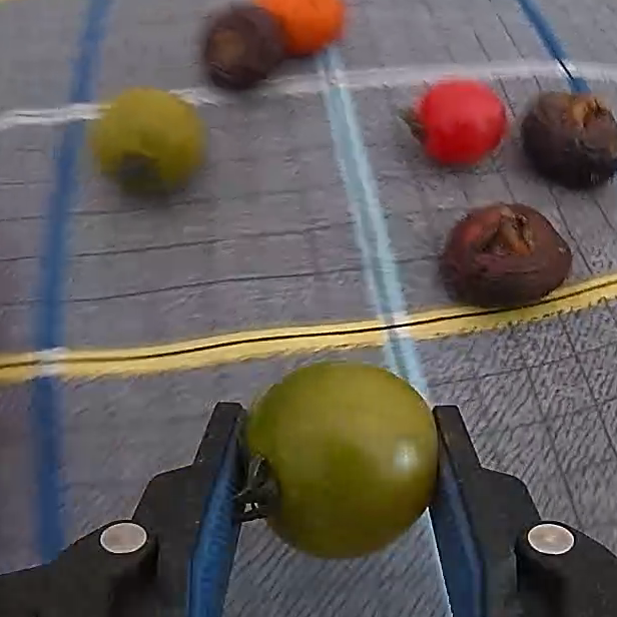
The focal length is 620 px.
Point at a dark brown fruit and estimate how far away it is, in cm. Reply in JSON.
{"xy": [506, 253], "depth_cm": 17.4}
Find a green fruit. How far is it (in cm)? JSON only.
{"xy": [344, 439], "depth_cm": 9.6}
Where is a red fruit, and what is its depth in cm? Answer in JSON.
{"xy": [461, 122], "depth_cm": 19.8}
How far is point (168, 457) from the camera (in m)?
0.157
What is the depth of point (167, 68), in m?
0.242
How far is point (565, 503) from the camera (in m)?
0.151
